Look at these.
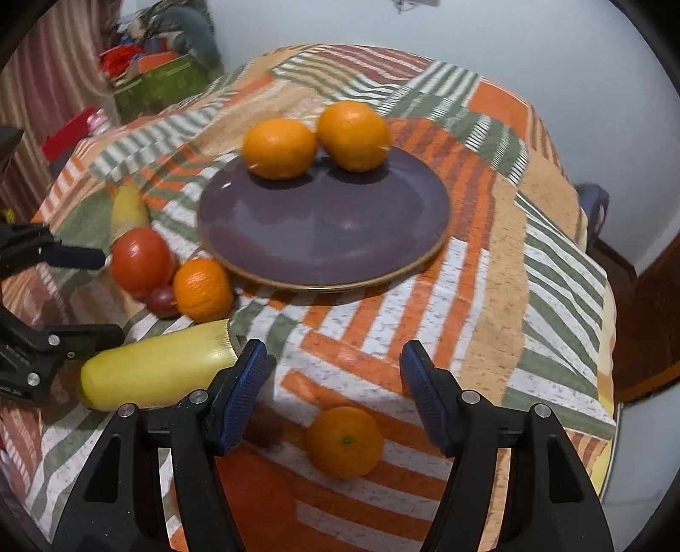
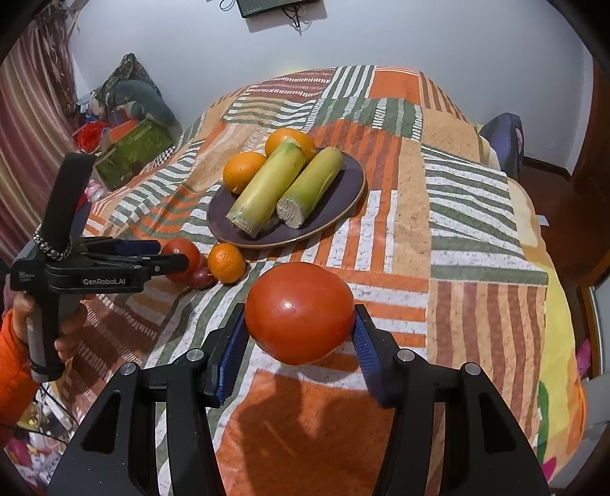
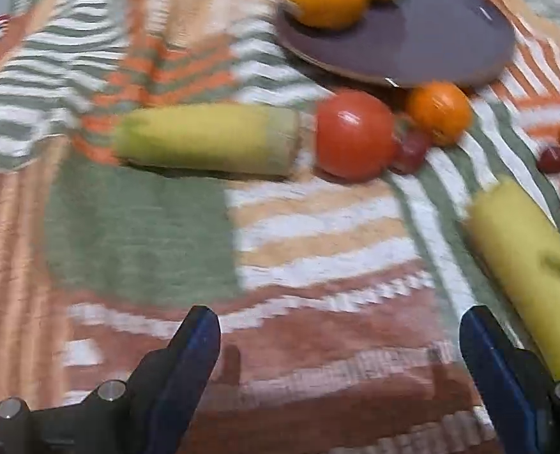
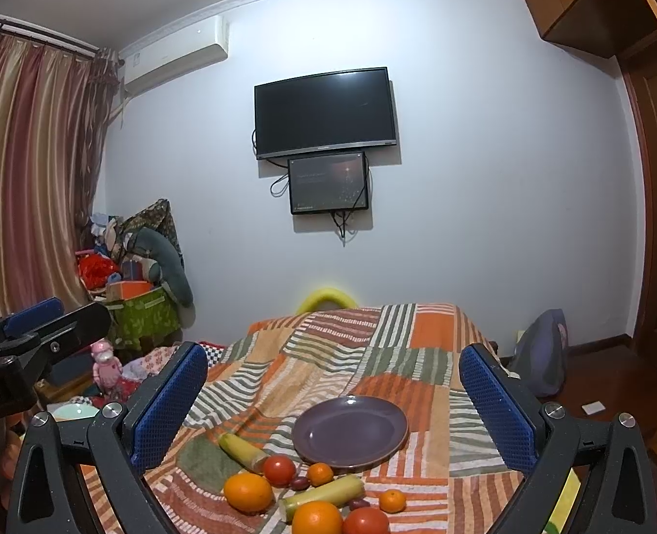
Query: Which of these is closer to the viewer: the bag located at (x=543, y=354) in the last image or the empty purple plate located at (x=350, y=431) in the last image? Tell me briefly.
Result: The empty purple plate, I think.
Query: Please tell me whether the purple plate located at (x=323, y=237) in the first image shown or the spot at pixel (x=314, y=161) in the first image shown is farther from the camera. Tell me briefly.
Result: The spot at pixel (x=314, y=161) in the first image shown, I'd say.
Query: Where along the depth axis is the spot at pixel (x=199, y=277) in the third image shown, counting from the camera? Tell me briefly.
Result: Maybe 18.4 cm.
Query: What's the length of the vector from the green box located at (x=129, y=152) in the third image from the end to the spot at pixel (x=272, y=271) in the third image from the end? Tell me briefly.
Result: About 156.8 cm, straight-line.
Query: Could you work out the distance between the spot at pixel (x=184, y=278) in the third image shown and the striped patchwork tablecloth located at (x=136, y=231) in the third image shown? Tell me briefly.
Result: Straight line: 3.9 cm.
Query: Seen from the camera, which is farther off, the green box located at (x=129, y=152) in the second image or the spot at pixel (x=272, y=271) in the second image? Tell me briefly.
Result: The green box located at (x=129, y=152) in the second image.
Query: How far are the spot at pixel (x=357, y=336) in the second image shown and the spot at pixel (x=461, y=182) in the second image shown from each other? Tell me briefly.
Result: About 24.6 cm apart.
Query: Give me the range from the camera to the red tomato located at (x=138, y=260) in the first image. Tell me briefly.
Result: I'd estimate 12.9 cm.
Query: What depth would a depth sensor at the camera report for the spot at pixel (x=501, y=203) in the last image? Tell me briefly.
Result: Approximately 136.4 cm.
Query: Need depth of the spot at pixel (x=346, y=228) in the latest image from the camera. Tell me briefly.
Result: The camera is 153.4 cm from the spot at pixel (x=346, y=228) in the latest image.
